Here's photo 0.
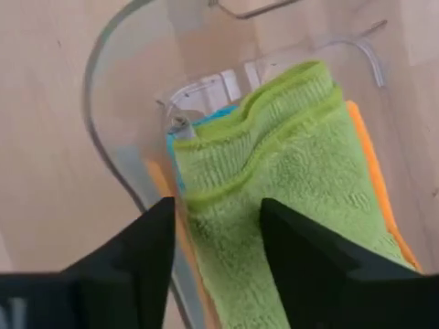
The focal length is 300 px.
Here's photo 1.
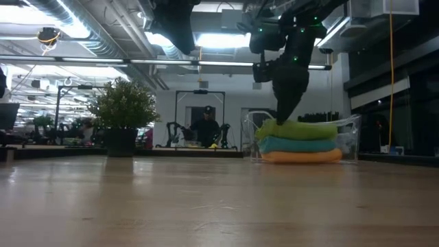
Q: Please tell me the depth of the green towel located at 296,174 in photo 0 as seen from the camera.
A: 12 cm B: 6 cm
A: A
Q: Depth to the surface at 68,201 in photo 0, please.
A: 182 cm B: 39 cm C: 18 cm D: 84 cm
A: C
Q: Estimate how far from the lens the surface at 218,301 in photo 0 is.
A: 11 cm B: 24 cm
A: A
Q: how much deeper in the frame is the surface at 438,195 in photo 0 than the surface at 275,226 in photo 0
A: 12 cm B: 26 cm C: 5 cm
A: A
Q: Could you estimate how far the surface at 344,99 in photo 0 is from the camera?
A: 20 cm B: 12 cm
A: A
